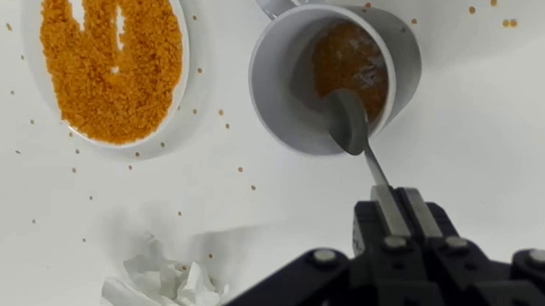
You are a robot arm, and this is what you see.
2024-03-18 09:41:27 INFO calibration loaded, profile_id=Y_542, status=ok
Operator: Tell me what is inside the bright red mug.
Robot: The mug is white or grey, not red; it holds orange grains.
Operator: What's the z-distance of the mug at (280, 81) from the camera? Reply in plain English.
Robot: Looking through the camera, the mug at (280, 81) is about 0.327 meters away.
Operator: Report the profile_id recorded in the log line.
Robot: The profile_id in the log line is Y_542.
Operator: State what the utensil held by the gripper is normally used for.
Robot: Scooping or stirring food
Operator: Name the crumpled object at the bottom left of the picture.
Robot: A crumpled white tissue
